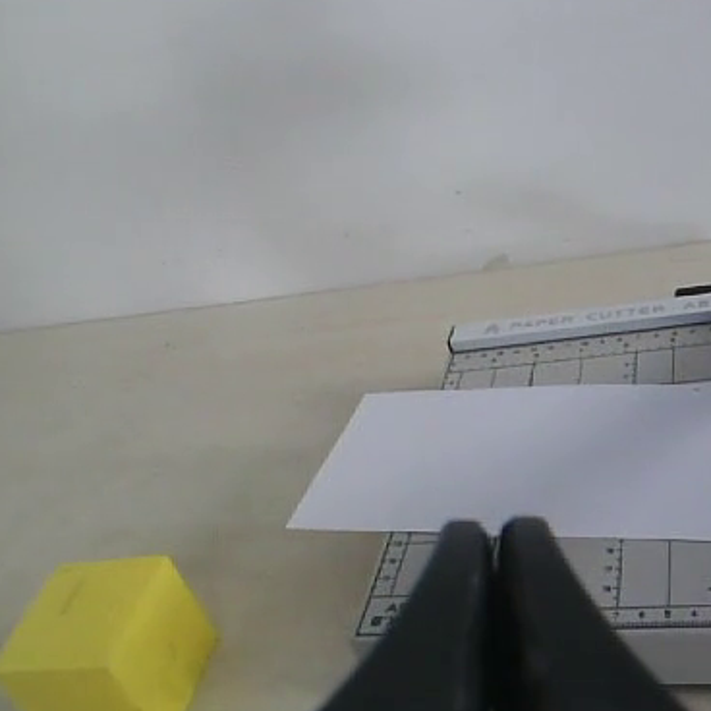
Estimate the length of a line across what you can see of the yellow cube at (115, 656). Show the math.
Actual size ≈ 8.4 cm
Endpoints: (32, 604), (187, 701)
Size in pixels = √((187 - 32)² + (701 - 604)²) = 183 px
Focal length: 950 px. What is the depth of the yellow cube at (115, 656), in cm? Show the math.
Distance = focal length · actual size / size in pixels = 950 · 8.4 / 183 = 43.6 cm
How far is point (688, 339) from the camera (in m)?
0.513
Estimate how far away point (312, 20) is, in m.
0.625
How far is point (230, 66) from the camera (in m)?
0.659
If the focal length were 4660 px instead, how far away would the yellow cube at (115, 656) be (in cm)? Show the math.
Distance = focal length · actual size / size in pixels = 4660 · 8.4 / 183 = 213.9 cm
